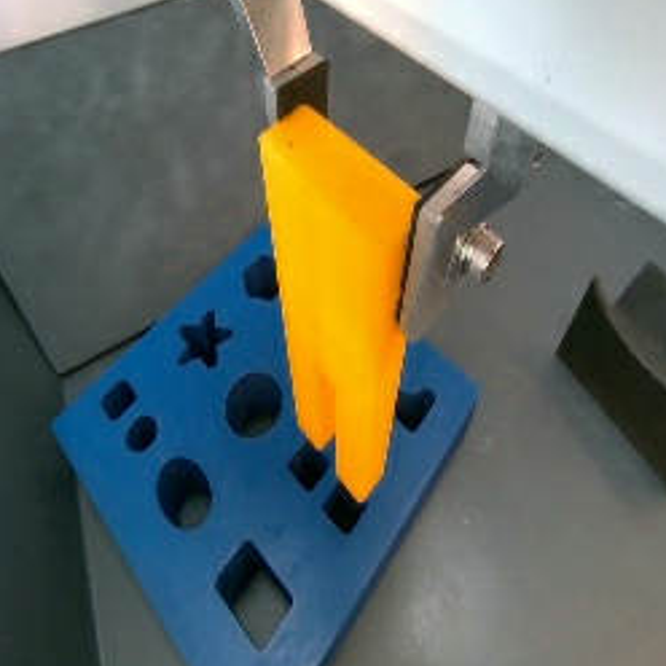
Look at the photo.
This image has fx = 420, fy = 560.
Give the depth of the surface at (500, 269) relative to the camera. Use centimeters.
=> Roughly 43.7cm from the viewpoint.
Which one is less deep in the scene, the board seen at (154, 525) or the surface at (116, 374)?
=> The board seen at (154, 525), by the look of it.
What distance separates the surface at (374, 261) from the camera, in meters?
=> That's 0.113m.
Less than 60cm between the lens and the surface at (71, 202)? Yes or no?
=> yes
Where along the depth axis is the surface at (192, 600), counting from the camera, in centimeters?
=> The surface at (192, 600) sits about 25.0cm away.
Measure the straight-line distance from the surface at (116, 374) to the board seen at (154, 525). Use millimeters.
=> Around 105mm.
